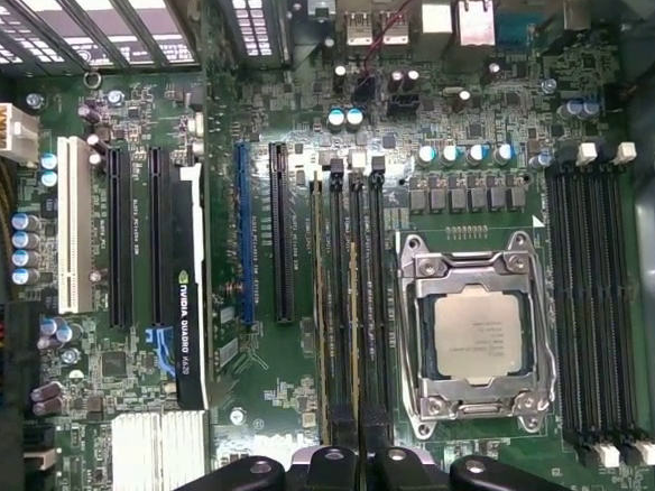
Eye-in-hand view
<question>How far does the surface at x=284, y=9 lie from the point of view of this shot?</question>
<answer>Depth: 19cm.</answer>
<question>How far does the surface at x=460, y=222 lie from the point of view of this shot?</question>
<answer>Depth: 23cm.</answer>
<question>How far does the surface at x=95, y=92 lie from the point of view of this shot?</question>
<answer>Depth: 23cm.</answer>
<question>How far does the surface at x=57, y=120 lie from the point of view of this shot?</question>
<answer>Depth: 23cm.</answer>
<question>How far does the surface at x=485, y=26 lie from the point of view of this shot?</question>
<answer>Depth: 21cm.</answer>
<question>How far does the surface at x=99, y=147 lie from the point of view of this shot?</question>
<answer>Depth: 22cm.</answer>
